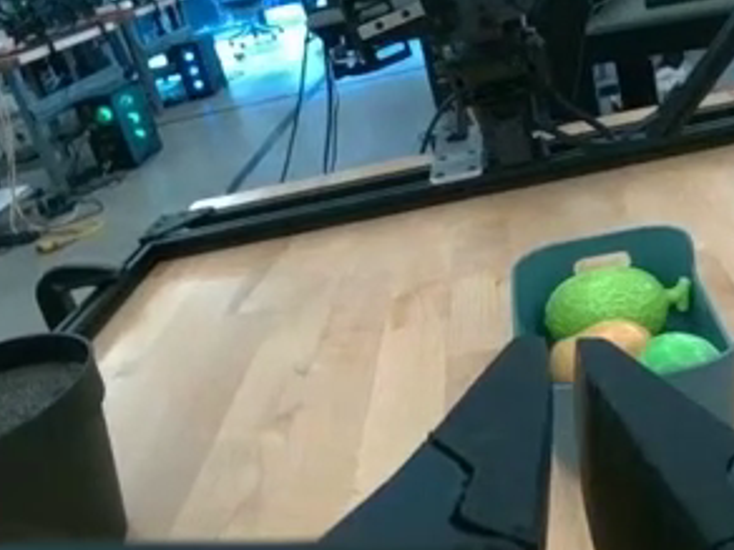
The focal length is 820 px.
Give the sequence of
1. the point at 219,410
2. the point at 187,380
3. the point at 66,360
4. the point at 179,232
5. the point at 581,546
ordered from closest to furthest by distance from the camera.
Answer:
the point at 581,546
the point at 66,360
the point at 219,410
the point at 187,380
the point at 179,232

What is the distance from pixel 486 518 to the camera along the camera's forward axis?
0.062m

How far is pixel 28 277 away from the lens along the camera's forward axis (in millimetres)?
3529

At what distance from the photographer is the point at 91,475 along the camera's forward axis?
41.4cm

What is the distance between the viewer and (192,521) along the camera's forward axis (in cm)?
44.2

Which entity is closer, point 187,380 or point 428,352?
point 428,352

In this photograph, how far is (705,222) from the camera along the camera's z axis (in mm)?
581

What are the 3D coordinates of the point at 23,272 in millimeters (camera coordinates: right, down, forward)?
(-1399, -17, 3619)

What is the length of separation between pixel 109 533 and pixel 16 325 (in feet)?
9.420

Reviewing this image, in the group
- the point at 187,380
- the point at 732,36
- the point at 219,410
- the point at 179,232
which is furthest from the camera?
the point at 179,232

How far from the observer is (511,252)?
0.632m

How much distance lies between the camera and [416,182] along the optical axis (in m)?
0.812

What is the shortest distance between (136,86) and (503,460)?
16.637 feet

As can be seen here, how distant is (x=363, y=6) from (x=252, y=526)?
35.0 centimetres

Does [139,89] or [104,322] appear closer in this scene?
[104,322]

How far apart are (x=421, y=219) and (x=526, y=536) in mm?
694

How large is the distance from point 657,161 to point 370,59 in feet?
1.003

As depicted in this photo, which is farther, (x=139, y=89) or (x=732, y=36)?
(x=139, y=89)

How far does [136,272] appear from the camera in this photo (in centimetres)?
79.7

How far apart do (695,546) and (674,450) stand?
0.012 metres

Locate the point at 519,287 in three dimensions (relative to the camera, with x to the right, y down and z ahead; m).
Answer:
(0.088, 0.007, 0.463)

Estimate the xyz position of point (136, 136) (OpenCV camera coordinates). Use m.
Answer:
(-1.284, -0.793, 4.843)

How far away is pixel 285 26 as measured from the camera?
16.403 feet
